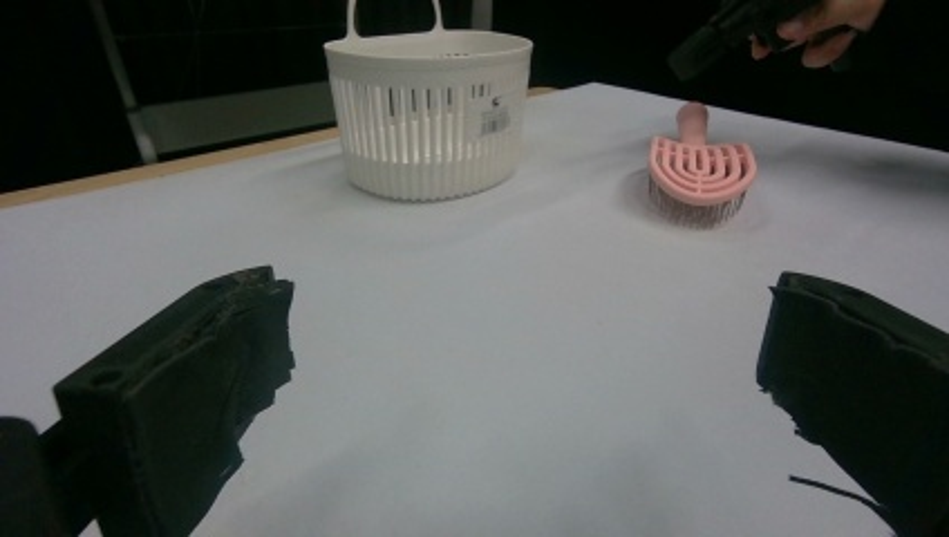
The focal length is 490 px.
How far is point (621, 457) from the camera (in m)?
0.179
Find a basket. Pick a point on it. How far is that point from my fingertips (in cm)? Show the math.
Where the fingertips would meet: at (515, 301), depth ~ 11.4 cm
Basket: at (430, 86), depth ~ 31.3 cm
Ahead = object depth - fingertip depth = 31.3 - 11.4 = 19.9 cm
Right of the fingertips ~ -3.8 cm
Down from the fingertips ~ -12.6 cm
Straight-line distance = sqrt(ahead**2 + right**2 + down**2) = sqrt(19.9**2 + (-3.8)**2 + (-12.6)**2) = 23.9 cm
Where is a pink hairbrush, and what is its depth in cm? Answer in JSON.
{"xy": [699, 173], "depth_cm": 34.4}
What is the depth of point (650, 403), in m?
0.202
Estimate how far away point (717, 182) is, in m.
0.333
